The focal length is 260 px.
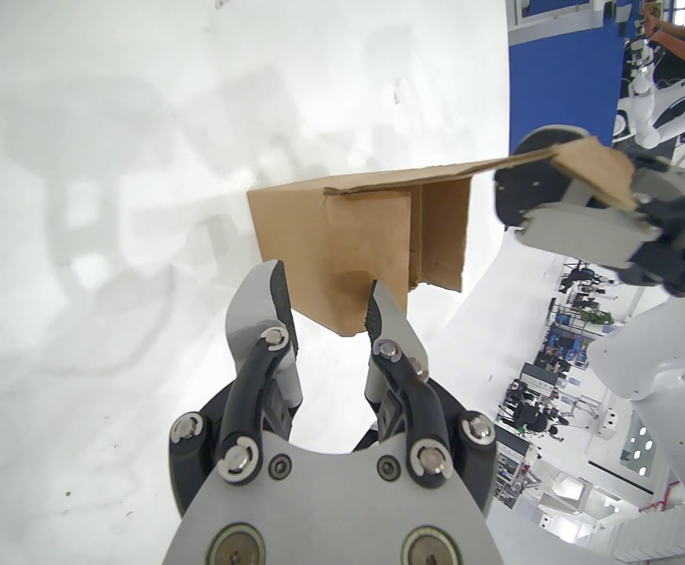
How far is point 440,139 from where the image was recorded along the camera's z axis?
0.965 ft

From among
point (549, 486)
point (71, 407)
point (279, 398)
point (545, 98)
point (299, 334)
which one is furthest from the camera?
point (549, 486)

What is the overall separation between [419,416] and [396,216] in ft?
0.311

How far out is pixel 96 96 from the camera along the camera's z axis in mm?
107

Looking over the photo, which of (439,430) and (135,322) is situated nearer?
(439,430)

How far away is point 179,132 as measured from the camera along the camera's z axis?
13.3 cm

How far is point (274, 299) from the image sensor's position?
0.336ft

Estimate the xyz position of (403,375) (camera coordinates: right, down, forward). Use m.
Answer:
(0.022, 0.027, 0.079)

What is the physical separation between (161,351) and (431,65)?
1.157 ft

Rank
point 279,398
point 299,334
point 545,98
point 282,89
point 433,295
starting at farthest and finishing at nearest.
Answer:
point 545,98 > point 433,295 > point 299,334 > point 282,89 > point 279,398

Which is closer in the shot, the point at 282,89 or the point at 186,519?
the point at 186,519

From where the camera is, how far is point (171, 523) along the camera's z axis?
192 millimetres

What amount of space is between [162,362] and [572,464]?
289.82 inches

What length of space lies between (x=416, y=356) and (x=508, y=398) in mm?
6987

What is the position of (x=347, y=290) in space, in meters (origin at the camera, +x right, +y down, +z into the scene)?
(0.007, 0.001, 0.132)

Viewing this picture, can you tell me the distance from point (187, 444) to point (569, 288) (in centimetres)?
714.3

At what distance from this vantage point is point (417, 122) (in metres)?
0.260

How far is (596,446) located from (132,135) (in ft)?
24.879

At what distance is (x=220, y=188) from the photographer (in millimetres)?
155

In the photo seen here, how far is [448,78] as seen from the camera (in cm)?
27.3

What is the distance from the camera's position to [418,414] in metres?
0.068

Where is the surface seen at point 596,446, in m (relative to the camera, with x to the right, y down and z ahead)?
(5.202, 3.103, 4.529)

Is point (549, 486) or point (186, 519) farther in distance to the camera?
point (549, 486)
